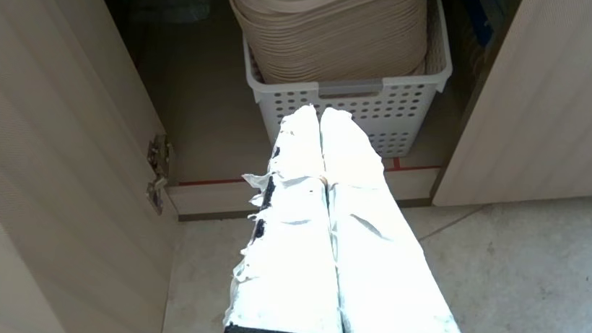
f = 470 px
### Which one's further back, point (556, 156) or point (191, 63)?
Point (191, 63)

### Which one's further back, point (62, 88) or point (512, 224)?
Point (512, 224)

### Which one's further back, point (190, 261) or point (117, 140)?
Point (190, 261)

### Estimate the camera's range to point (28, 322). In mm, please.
362 mm

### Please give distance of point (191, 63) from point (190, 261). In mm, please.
373 mm

